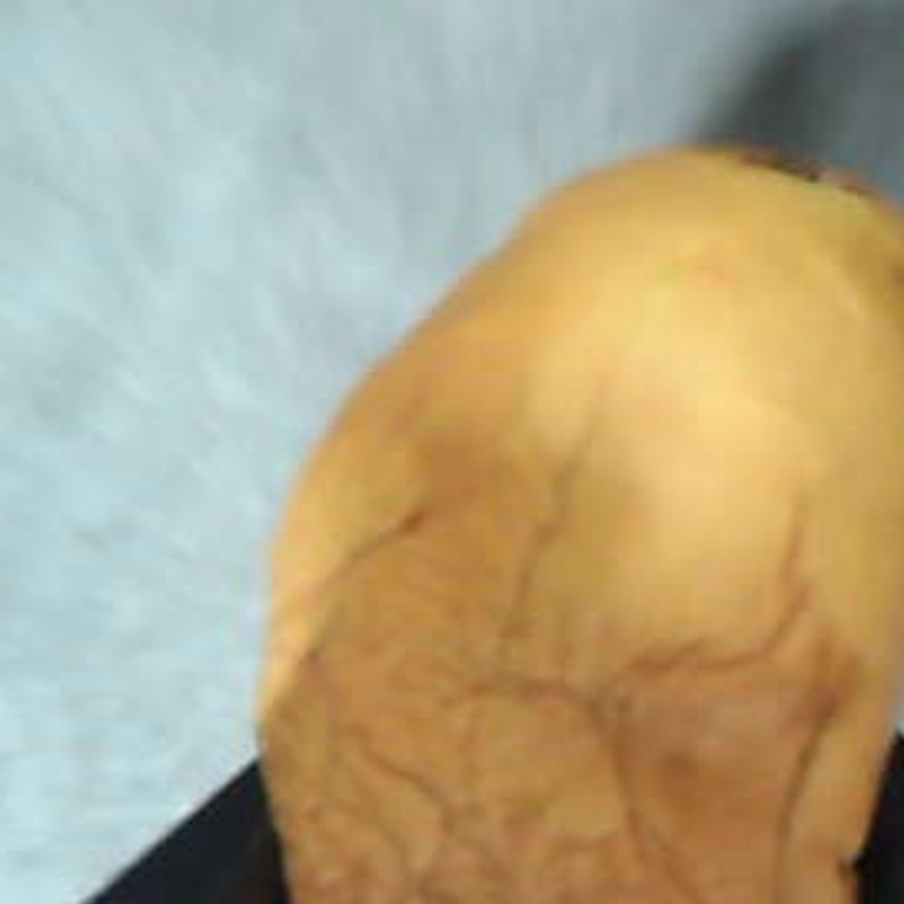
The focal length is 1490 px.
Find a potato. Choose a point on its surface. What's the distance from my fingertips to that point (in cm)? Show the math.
Where the fingertips would meet: at (577, 780), depth ≈ 12.3 cm
Potato: at (623, 692), depth ≈ 9.8 cm
Forward = object depth − fingertip depth = 9.8 − 12.3 = -2.5 cm
Right of the fingertips ≈ 0.3 cm
Down from the fingertips ≈ -1.2 cm
Distance = √(forward² + right² + down²) = √((-2.5)² + 0.3² + (-1.2)²) = 2.8 cm
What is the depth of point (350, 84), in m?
0.169
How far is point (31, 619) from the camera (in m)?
0.201
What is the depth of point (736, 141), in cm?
16.3
